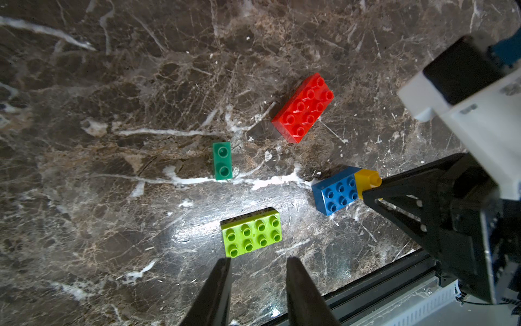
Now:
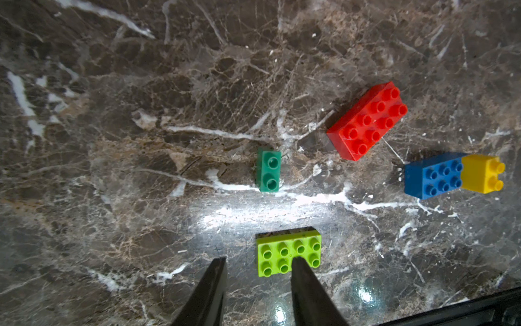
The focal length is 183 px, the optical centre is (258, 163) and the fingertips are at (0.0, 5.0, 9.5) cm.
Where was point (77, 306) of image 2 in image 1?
[42, 322]
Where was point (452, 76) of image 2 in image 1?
[370, 64]
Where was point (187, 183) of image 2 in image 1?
[146, 182]
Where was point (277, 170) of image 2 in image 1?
[228, 158]
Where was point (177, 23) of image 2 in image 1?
[117, 35]
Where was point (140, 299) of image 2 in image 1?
[112, 302]
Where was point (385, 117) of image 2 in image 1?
[315, 102]
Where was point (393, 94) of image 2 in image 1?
[319, 83]
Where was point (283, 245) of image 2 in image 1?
[246, 226]
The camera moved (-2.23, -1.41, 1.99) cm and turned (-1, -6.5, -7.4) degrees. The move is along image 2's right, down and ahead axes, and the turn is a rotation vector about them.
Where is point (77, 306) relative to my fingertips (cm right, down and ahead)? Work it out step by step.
Same point in image 1: (42, 322)
Lens distortion: small
Without the rotation = (42, 322) rotated by (1, 6.5, 7.4) degrees = (73, 274)
Shift in y = 274 - 306 = -32 px
Pixels from centre = 274 - 163 = 111 px
Depth = (focal length * move down - pixels from centre * move ahead) / shift = (183 * (-1.41) - 111 * 1.99) / (-32) = (-258.03 - 220.89) / (-32) = -478.92 / (-32) = 15.0 cm
Right of the camera ~ -15.0 cm
Down from the camera ~ 11.1 cm
Offset = (right, down, depth) - fingertips = (-15.0, 11.1, 15.0) - (0.0, 5.0, 9.5) = (-15.0, 6.1, 5.5) cm
Is that point where the fingertips would close? no
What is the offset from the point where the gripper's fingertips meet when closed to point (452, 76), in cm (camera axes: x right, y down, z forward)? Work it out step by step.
Same point in image 1: (370, 64)
Lens distortion: small
Without the rotation = (370, 64) rotated by (1, 6.5, 7.4) degrees = (416, 69)
Shift in x = 416 - 452 = -36 px
Pixels from centre = 416 - 258 = 158 px
Depth = (focal length * move right - pixels from centre * move ahead) / shift = (183 * (-2.23) - 158 * 1.99) / (-36) = (-408.09 - 314.42) / (-36) = -722.51 / (-36) = 20.1 cm
Right of the camera ~ 21.5 cm
Down from the camera ~ -9.0 cm
Offset = (right, down, depth) - fingertips = (21.5, -9.0, 20.1) - (0.0, 5.0, 9.5) = (21.5, -14.0, 10.6) cm
Is that point where the fingertips would close? no
